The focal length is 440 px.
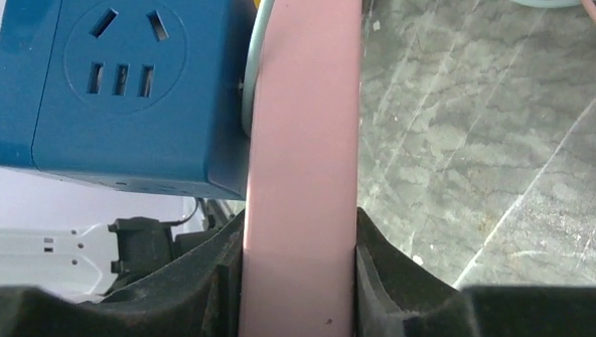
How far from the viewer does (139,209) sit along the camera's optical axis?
32.44 inches

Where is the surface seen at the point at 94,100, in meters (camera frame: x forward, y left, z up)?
(0.105, 0.048, 0.016)

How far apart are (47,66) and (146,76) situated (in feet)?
0.080

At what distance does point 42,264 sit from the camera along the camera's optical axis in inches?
17.40

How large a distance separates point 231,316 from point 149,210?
77.8 cm

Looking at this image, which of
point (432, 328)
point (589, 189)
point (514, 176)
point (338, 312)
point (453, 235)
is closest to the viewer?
point (432, 328)

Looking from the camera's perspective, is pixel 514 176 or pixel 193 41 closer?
pixel 193 41

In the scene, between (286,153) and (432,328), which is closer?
(432,328)

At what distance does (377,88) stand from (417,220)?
0.281 ft

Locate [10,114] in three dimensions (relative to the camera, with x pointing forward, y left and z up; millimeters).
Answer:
(107, 69, 13)

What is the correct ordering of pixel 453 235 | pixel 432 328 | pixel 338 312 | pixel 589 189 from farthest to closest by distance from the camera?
pixel 453 235 > pixel 589 189 > pixel 338 312 > pixel 432 328

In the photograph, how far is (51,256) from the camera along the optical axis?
0.449 m

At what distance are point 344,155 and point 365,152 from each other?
184 millimetres

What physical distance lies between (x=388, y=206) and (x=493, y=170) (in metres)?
0.084

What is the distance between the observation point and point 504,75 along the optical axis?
0.600ft

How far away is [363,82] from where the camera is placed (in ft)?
0.945

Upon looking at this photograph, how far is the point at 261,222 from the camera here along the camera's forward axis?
104 mm

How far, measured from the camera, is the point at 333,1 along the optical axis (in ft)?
0.361

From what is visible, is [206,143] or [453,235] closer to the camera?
[206,143]

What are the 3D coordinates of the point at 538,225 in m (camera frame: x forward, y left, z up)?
(0.173, -0.098, -0.023)

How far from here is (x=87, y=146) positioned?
0.104 m

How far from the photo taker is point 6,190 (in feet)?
2.354

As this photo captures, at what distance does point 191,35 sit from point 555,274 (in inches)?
6.30
